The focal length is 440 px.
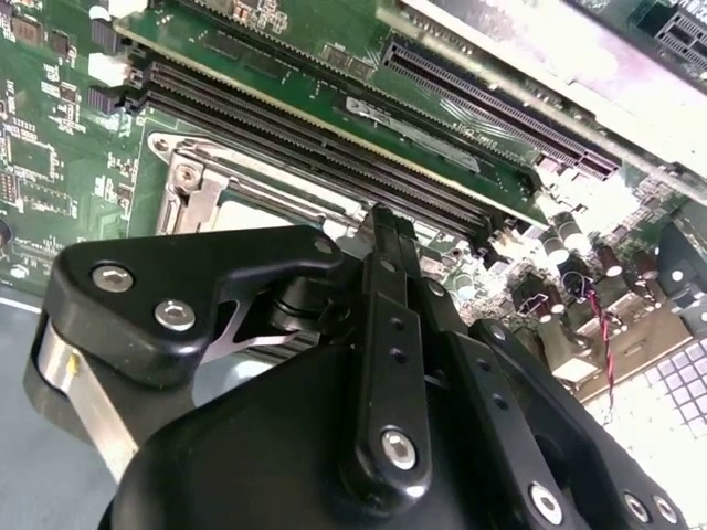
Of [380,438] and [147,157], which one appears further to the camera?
[147,157]

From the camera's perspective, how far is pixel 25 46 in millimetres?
139

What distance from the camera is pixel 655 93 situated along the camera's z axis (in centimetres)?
7.2

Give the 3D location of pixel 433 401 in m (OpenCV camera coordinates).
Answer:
(0.016, 0.027, 0.085)

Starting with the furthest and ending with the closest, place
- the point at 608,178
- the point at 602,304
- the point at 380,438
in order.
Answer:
the point at 602,304 → the point at 608,178 → the point at 380,438

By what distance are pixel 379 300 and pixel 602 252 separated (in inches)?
5.27

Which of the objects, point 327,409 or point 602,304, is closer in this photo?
point 327,409

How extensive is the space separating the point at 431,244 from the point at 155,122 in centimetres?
11.7

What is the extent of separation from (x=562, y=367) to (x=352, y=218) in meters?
0.118

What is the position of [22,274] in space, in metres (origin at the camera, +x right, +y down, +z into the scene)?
(-0.162, 0.006, 0.213)

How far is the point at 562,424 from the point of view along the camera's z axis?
91 millimetres

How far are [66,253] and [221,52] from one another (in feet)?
0.233

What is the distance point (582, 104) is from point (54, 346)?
9.9 centimetres

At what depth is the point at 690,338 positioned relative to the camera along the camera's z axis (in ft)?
0.551

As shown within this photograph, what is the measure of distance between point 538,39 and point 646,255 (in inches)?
5.99

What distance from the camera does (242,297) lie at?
0.096 meters

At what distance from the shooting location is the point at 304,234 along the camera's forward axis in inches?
4.42

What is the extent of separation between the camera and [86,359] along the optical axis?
6.9 cm

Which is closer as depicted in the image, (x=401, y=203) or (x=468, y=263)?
(x=401, y=203)

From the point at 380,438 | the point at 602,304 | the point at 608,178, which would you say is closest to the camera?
the point at 380,438

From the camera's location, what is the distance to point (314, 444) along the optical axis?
0.214 ft

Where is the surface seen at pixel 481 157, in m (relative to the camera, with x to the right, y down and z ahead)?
(0.044, -0.036, 0.150)

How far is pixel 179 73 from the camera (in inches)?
5.44
